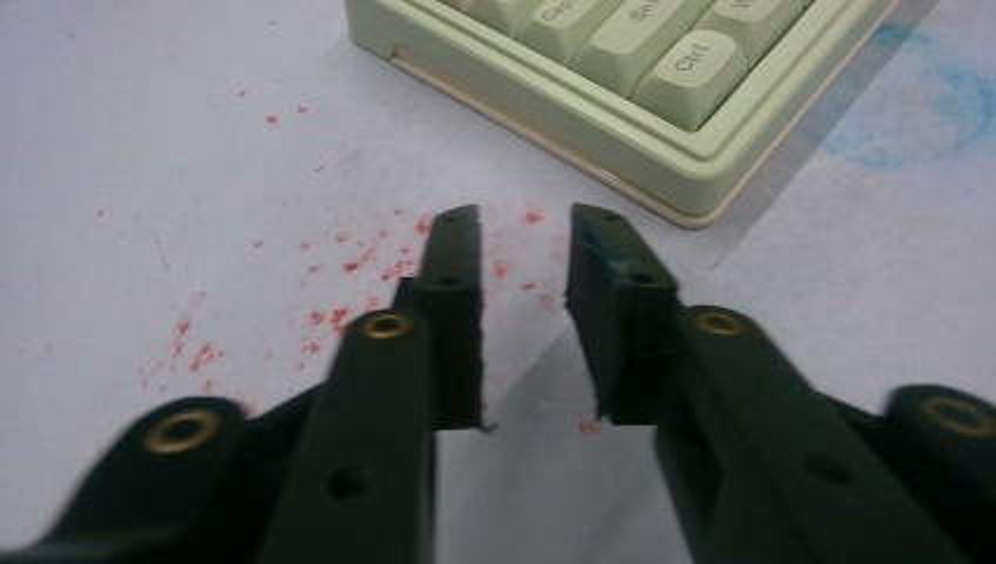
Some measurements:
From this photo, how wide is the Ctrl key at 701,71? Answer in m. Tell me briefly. Width-wise, the Ctrl key at 701,71 comes in at 0.023 meters.
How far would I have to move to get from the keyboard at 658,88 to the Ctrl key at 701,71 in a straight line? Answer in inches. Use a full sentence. Taking depth into account, the keyboard at 658,88 and the Ctrl key at 701,71 are 0.4 inches apart.
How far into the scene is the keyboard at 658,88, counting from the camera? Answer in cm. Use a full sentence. The keyboard at 658,88 has a depth from the camera of 11.7 centimeters.
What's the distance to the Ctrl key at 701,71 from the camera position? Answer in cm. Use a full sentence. In camera coordinates, the Ctrl key at 701,71 has a depth of 11.4 centimeters.
